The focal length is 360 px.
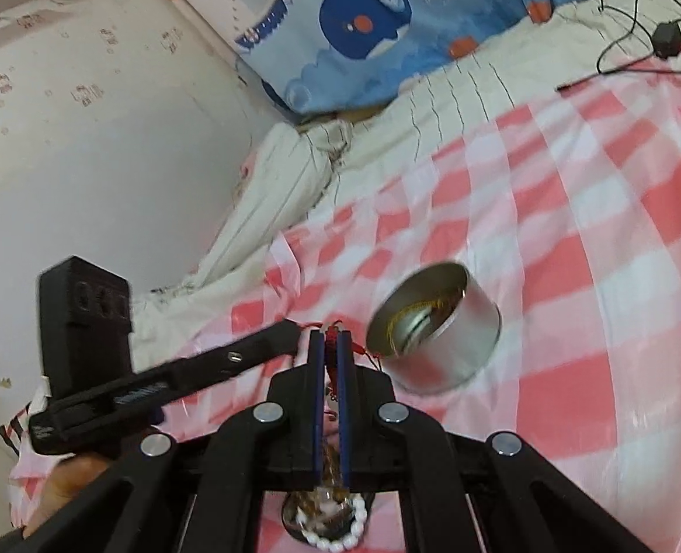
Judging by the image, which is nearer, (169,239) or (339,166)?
(339,166)

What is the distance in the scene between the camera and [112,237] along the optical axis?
90.4 cm

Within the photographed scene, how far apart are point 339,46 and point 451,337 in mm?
928

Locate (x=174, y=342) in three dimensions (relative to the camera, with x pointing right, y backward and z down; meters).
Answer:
(-0.303, -0.603, 0.124)

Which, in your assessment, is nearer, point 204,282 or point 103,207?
point 204,282

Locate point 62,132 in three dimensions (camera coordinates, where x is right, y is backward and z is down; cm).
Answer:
(-89.9, -83.2, -45.0)

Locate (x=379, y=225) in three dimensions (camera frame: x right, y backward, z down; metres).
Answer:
(0.058, -0.519, -0.075)

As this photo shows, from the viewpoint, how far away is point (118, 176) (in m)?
0.96

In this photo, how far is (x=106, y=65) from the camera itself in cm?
96.4

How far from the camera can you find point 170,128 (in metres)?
1.12

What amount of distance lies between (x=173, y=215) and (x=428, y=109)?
82.7 cm

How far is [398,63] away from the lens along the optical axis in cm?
86.5

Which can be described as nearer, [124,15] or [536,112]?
[536,112]

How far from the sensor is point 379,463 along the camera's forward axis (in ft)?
0.23

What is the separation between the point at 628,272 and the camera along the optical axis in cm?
16.8

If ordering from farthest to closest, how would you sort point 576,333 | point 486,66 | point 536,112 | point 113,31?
point 113,31, point 486,66, point 536,112, point 576,333

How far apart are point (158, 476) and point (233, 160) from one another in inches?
52.85

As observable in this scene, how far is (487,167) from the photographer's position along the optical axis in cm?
41.5

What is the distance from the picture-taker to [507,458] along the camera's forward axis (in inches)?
2.53

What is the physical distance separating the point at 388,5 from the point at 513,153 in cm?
70.5

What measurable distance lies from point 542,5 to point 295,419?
895 mm

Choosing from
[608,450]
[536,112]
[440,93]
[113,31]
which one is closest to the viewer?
[608,450]

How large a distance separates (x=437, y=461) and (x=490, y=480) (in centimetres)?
1.4
